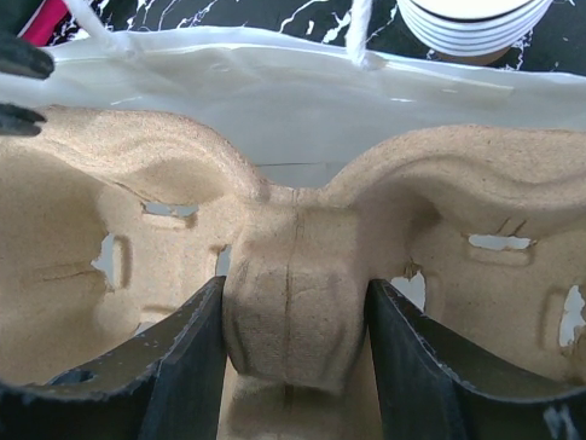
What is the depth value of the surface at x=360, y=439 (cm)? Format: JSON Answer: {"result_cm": 13.1}
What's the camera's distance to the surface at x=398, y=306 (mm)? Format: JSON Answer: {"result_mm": 116}
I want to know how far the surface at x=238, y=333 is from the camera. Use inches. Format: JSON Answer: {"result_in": 4.9}
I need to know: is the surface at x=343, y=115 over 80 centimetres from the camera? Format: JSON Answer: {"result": false}
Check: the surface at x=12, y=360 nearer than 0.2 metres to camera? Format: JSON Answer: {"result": true}
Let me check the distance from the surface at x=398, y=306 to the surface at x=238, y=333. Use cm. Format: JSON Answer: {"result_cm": 4.2}
